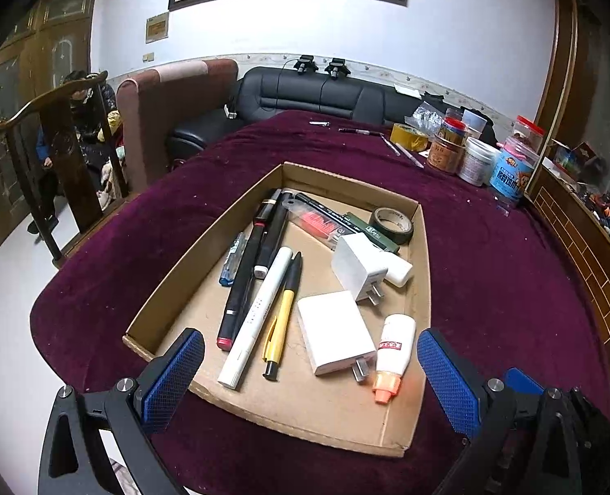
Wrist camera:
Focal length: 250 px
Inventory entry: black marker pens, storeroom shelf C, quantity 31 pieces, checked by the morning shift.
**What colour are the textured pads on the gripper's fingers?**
Blue

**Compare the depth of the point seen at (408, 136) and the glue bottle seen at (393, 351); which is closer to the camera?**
The glue bottle.

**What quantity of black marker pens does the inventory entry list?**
31 pieces

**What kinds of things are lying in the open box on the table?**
The box holds pens and markers, white power adapters, a roll of black tape and a small white bottle with an orange cap.

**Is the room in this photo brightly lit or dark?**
The room is brightly lit.

